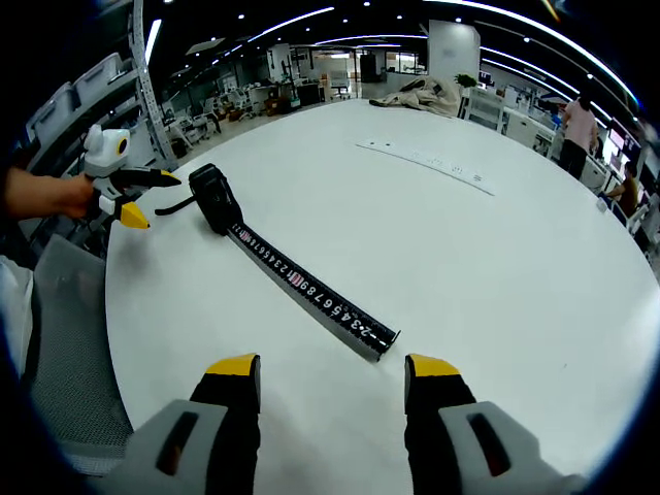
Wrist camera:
### From the camera, how far is the surface at [190, 218]?
Options: 12.2 inches | 33.1 inches | 54.6 inches | 20.1 inches
12.2 inches

### From this vantage point, how far off is the surface at [281, 93]?
Options: 72.4 inches | 103.0 inches | 50.8 inches | 146.7 inches
146.7 inches

### What distance separates the surface at [255, 366] from the camera?
Options: 1.6 inches | 3.5 inches | 5.2 inches | 2.3 inches
3.5 inches

### Looking at this photo, is the surface at [410, 301] or the surface at [218, 194] farther from where the picture was taken?
Options: the surface at [218, 194] | the surface at [410, 301]
the surface at [218, 194]

